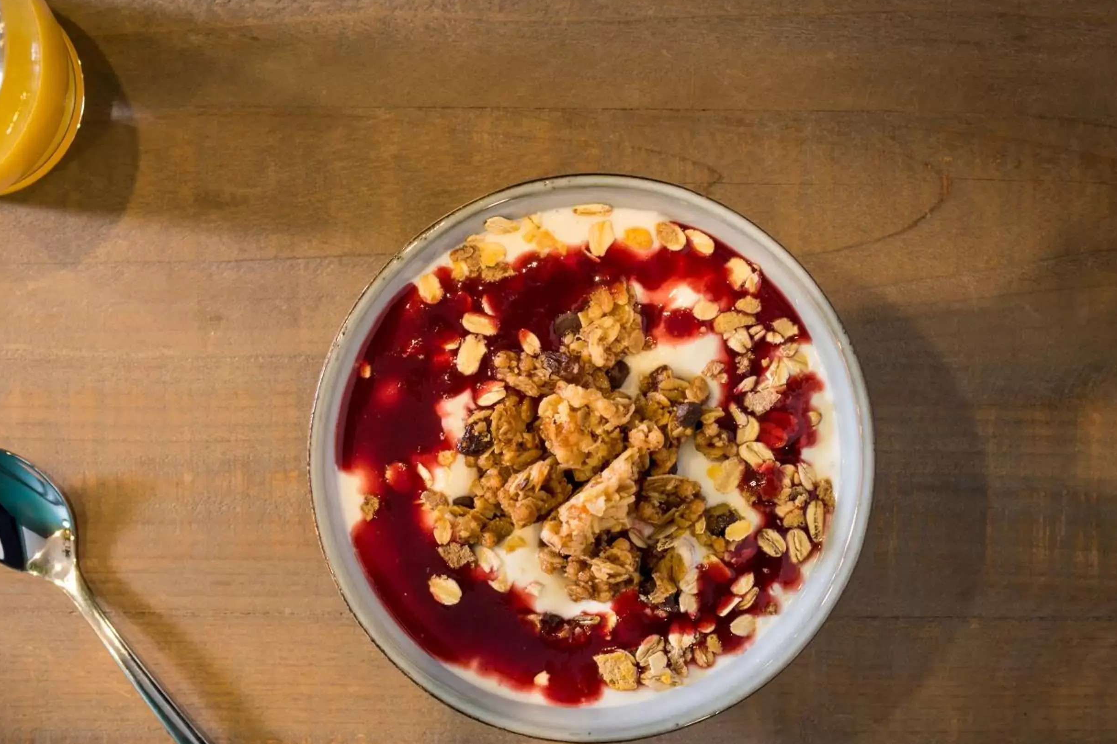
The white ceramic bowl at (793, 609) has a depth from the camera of 0.318 m.
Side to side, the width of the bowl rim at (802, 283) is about 0.148 m.
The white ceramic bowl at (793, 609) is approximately 0.149 m in width.
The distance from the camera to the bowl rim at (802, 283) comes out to 0.304 m.
